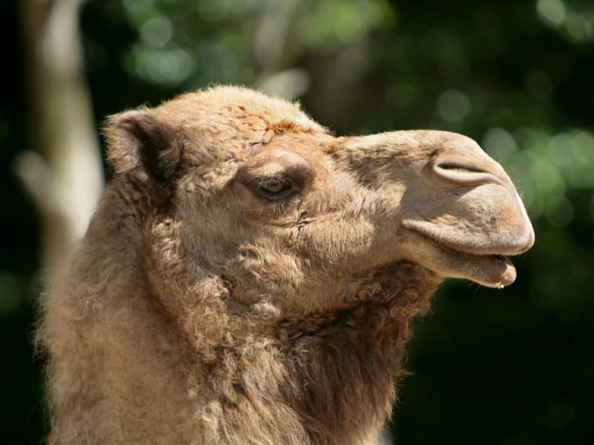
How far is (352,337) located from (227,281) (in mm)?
446

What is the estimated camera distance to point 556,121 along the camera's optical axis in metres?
14.3

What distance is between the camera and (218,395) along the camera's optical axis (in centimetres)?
553

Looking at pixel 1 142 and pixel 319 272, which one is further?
pixel 1 142

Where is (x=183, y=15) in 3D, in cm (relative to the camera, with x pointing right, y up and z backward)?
(-94, 173, -1470)

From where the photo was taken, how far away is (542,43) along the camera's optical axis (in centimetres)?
1505

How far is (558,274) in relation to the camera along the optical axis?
14841mm

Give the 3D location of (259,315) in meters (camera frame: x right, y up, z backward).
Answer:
(-0.12, -0.30, -5.62)

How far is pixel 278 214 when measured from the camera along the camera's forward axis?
575 centimetres

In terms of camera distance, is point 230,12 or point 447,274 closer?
point 447,274

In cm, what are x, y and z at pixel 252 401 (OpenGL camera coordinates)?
(-14, -56, -551)

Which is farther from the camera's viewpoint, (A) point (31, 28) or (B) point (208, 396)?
(A) point (31, 28)

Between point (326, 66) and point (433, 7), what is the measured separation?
1.91 metres

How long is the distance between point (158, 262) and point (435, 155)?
98cm

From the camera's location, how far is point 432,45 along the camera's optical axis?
1374cm

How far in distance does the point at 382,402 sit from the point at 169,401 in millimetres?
714

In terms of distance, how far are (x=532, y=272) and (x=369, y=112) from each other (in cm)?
199

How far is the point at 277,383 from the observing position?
5567mm

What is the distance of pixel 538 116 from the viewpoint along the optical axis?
1377 cm

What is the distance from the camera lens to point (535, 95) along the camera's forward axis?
14.9 meters

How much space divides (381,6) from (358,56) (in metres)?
1.94
